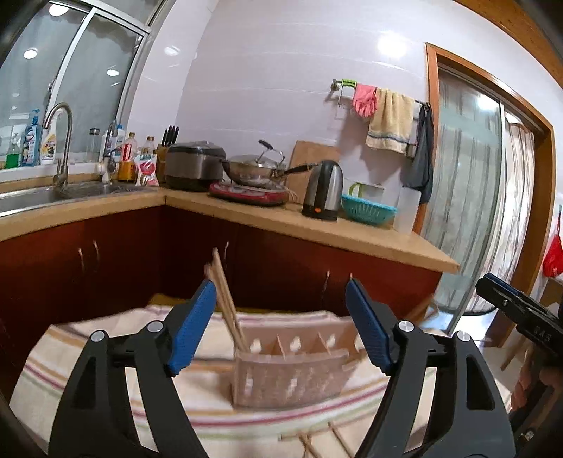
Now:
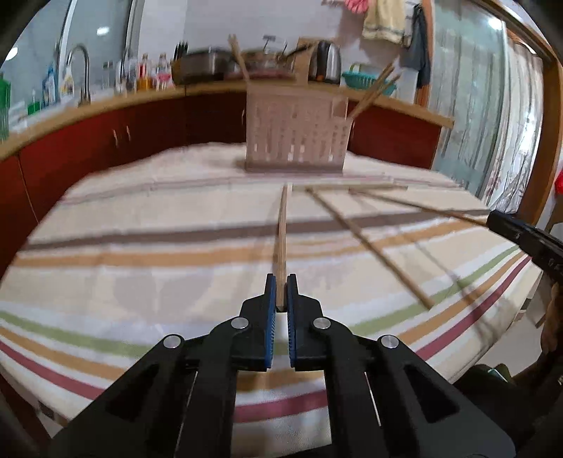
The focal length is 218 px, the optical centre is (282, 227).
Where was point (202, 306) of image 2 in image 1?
out of view
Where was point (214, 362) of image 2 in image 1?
on the gripper
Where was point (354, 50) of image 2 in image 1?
[354, 160]
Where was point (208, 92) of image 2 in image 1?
[190, 209]
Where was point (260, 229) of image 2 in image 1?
out of view
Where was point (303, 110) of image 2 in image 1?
[307, 370]
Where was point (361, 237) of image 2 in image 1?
out of view
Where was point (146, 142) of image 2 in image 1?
[117, 260]
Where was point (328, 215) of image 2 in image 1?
out of view
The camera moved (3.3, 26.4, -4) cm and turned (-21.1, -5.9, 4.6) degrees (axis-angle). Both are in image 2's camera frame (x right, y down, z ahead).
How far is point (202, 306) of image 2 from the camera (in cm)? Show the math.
Match in image 1: out of view, so can't triangulate
Depth by eye ≈ 15.1 cm
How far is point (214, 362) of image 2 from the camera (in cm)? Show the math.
Match in image 1: it moves with the camera, so can't triangulate
Depth by eye ≈ 5.5 cm
